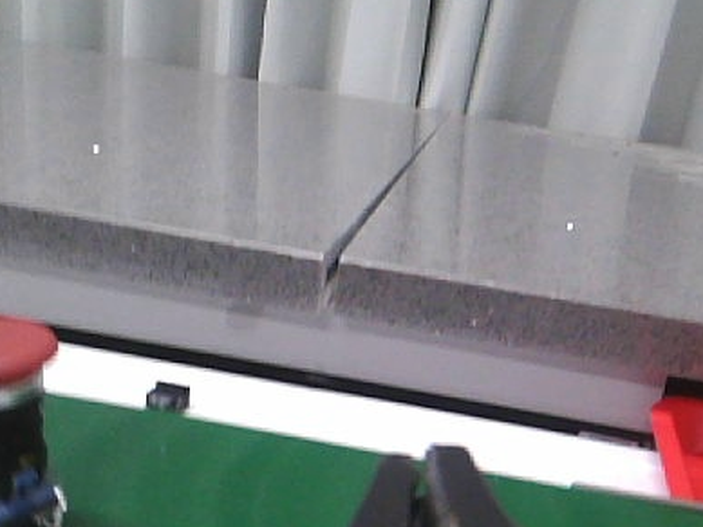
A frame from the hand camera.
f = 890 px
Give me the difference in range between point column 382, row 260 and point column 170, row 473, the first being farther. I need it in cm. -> About 18.9 centimetres.
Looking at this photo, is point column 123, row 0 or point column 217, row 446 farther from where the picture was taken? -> Point column 123, row 0.
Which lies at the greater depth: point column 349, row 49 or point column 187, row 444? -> Point column 349, row 49.
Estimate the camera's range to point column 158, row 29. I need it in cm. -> About 120.1 centimetres.
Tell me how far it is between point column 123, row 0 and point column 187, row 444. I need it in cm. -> About 93.4 centimetres.
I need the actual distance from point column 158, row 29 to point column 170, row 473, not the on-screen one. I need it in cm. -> About 94.1 centimetres.
